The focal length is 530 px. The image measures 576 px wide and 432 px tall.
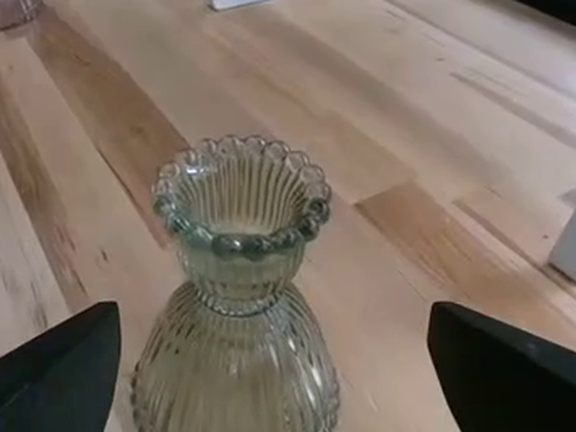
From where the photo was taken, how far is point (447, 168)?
27.8 centimetres

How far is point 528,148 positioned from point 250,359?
8.79 inches

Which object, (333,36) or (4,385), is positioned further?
(333,36)

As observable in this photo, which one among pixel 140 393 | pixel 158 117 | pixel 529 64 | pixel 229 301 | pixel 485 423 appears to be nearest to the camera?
pixel 485 423

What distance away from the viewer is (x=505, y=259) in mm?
235

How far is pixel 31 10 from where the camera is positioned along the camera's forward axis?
0.375 metres

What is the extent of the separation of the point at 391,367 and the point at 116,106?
0.211 metres

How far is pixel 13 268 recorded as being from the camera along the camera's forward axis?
206mm

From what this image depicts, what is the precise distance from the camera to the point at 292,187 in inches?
4.76

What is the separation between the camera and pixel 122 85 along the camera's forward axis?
0.317 m

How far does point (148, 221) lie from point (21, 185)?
0.226ft

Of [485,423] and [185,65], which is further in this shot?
[185,65]

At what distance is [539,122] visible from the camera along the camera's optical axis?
1.041 feet

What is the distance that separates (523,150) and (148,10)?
282 millimetres

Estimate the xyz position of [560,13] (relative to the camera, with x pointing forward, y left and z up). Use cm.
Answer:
(42.7, -20.7, 15.5)

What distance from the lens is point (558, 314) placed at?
0.215m

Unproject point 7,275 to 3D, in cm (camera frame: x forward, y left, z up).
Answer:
(20.3, 11.5, -2.4)
